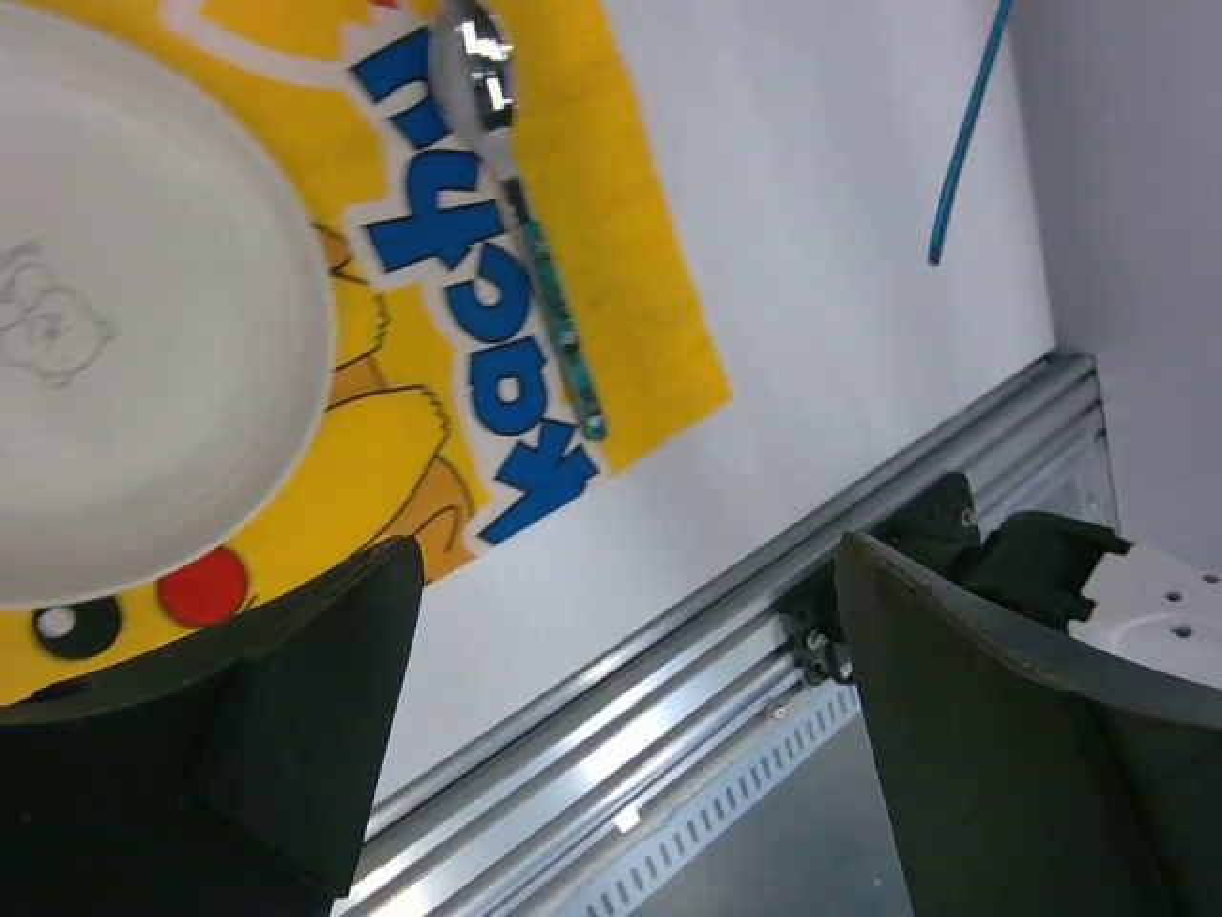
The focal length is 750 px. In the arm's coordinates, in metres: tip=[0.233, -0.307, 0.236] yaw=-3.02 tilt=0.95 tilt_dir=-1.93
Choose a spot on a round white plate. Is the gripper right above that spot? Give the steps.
Round white plate: at (167, 300)
Going straight down, the gripper lands at: (364, 477)
Error right in the image ≈ -0.074 m
Error up in the image ≈ 0.072 m
Image right, in the arm's axes = (cos(yaw), sin(yaw)) = (cos(-3.02), sin(-3.02)) = (-0.993, -0.121)
Image up, in the arm's axes = (-sin(yaw), cos(yaw)) = (0.121, -0.993)
Move = error right × image right + error up × image up = -0.074 × (-0.993, -0.121) + 0.072 × (0.121, -0.993) = (0.082, -0.063) m
New position = tip + move = (0.233, -0.307) + (0.082, -0.063) = (0.315, -0.370) m
Length of the move = √(0.082² + (-0.063)²) = 0.103 m
Lined up (within 0.02 m)? 0.103 ≥ 0.02, so no
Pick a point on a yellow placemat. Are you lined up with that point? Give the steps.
Yellow placemat: at (422, 453)
Going straight down, the gripper lands at: (364, 477)
Error right in the image ≈ 0.027 m
Error up in the image ≈ 0.010 m
Image right, in the arm's axes = (cos(yaw), sin(yaw)) = (cos(-3.02), sin(-3.02)) = (-0.993, -0.121)
Image up, in the arm's axes = (-sin(yaw), cos(yaw)) = (0.121, -0.993)
Move = error right × image right + error up × image up = 0.027 × (-0.993, -0.121) + 0.010 × (0.121, -0.993) = (-0.026, -0.013) m
New position = tip + move = (0.233, -0.307) + (-0.026, -0.013) = (0.207, -0.320) m
Length of the move = √((-0.026)² + (-0.013)²) = 0.029 m
Lined up (within 0.02 m)? 0.029 ≥ 0.02, so no
